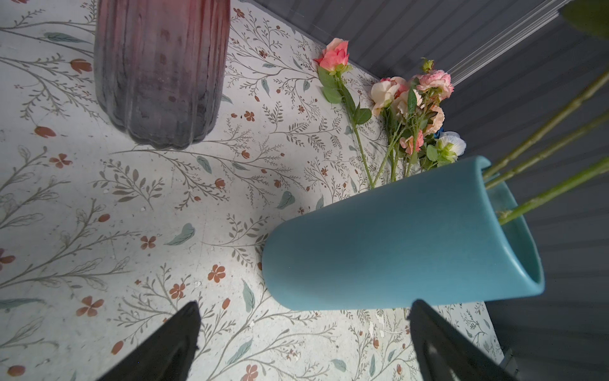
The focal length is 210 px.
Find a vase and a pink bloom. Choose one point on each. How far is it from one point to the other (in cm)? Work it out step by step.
Vase: at (413, 240), depth ≈ 11.4 cm
Pink bloom: at (335, 56), depth ≈ 42.6 cm
Difference across the image ≈ 27.5 cm
Depth difference = 42.6 - 11.4 = 31.2 cm
Total distance = √(difference across the image² + depth difference²) = √(27.5² + 31.2²) = 41.6 cm
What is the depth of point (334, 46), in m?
0.428
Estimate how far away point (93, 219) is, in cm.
17.7
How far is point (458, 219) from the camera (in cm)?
9.9
